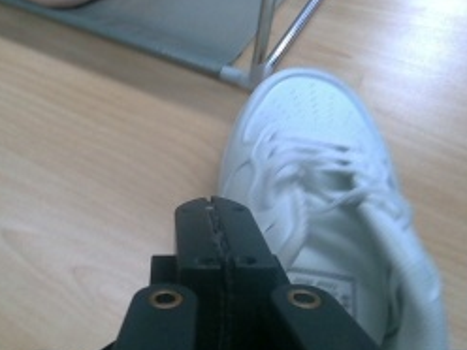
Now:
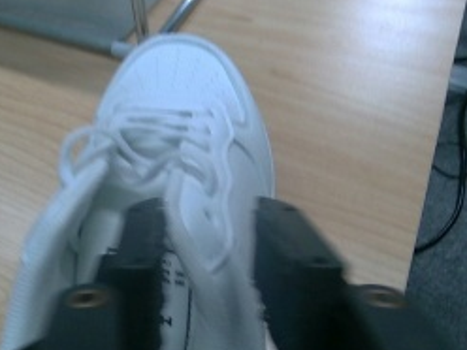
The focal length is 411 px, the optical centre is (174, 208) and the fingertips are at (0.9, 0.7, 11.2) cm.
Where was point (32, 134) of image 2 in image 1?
[147, 146]
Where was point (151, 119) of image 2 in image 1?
[314, 151]
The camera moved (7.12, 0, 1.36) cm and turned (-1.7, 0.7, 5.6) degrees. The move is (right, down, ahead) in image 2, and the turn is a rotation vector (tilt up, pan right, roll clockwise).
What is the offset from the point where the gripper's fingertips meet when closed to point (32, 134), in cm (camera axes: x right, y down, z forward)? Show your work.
In image 1: (147, 146)
Lens distortion: small
Corrected for the turn = (147, 146) rotated by (1.7, -0.7, -5.6) degrees = (135, 137)
Parallax in x = 135 - 32 = 103 px
Pixels from centre = 135 - 174 = -39 px
Depth = (focal length × move right - pixels from centre × move ahead) / parallax = (411 × 7.12 - (-39) × 1.36) / 103 = (2926.32 - (-53.04)) / 103 = 2979.36 / 103 = 28.9 cm
Right of the camera = (x - centre x) × depth / focal length = (32 - 174) × 28.9 / 411 = -10.0 cm
Down from the camera = (y - centre y) × depth / focal length = (134 - 208) × 28.9 / 411 = -5.2 cm
Offset = (right, down, depth) - fingertips = (-10.0, -5.2, 28.9) - (0.9, 0.7, 11.2) = (-10.9, -5.9, 17.7) cm
Would closing now pinch that exact spot? no
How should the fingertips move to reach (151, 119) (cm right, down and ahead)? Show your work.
In image 1: (314, 151)
Lens distortion: small
Corrected for the turn = (314, 151) rotated by (1.7, -0.7, -5.6) degrees = (302, 126)
Parallax in x = 302 - 151 = 151 px
Pixels from centre = 302 - 174 = 128 px
Depth = (focal length × move right - pixels from centre × move ahead) / parallax = (411 × 7.12 - 128 × 1.36) / 151 = (2926.32 - 174.08) / 151 = 2752.24 / 151 = 18.2 cm
Right of the camera = (x - centre x) × depth / focal length = (151 - 174) × 18.2 / 411 = -1.0 cm
Down from the camera = (y - centre y) × depth / focal length = (119 - 208) × 18.2 / 411 = -3.9 cm
Offset = (right, down, depth) - fingertips = (-1.0, -3.9, 18.2) - (0.9, 0.7, 11.2) = (-1.9, -4.6, 7.0) cm
Would closing now pinch that exact spot? no
